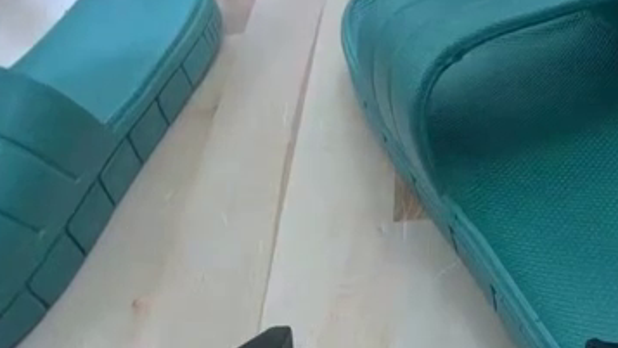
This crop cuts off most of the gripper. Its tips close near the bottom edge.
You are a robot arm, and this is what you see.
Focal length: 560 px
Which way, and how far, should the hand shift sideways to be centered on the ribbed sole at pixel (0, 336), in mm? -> left by 142 mm
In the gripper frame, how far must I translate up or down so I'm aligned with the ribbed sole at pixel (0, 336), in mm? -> down by 40 mm
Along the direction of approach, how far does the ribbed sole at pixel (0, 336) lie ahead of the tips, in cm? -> 7.3 cm
